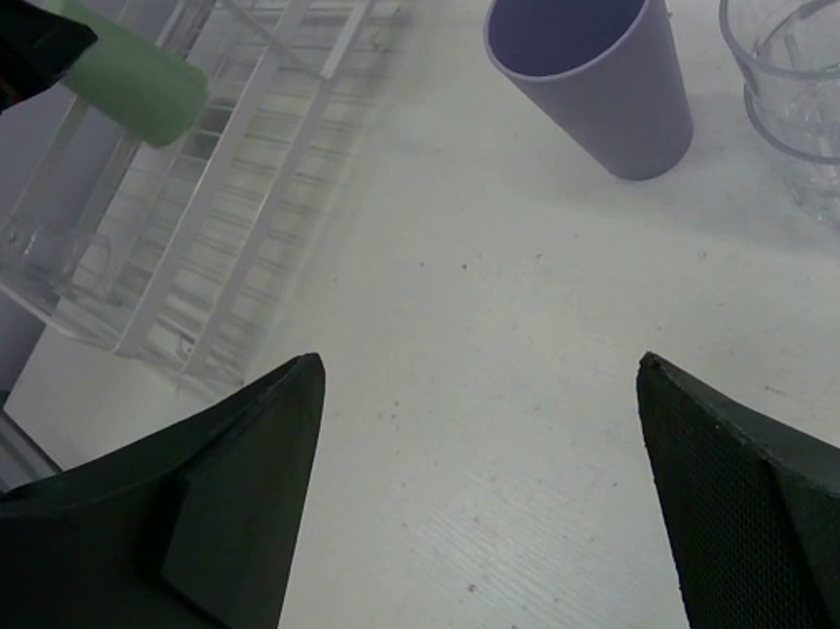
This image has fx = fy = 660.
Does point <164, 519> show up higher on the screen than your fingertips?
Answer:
no
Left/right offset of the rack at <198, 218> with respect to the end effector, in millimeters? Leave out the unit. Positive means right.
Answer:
-193
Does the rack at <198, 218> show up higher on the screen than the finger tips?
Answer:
yes
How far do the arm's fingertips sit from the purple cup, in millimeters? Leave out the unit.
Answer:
268
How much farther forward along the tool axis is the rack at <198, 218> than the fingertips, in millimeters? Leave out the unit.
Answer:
229
